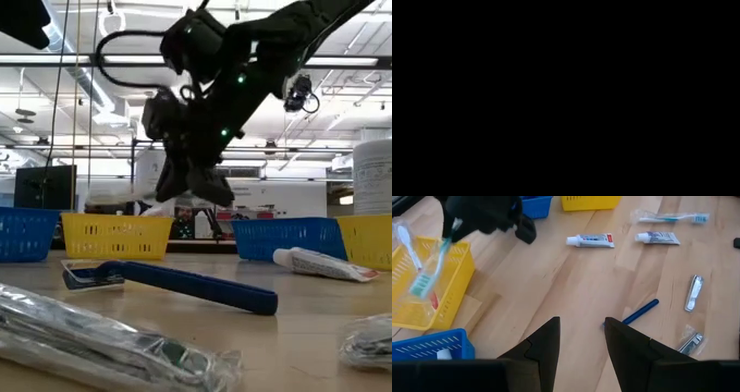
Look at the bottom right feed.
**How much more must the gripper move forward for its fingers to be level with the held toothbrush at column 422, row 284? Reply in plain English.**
The gripper's remaining advance to be level with the held toothbrush at column 422, row 284 is 15.8 cm.

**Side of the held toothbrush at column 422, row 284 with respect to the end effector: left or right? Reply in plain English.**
The side of the gripper that the held toothbrush at column 422, row 284 is on is the left.

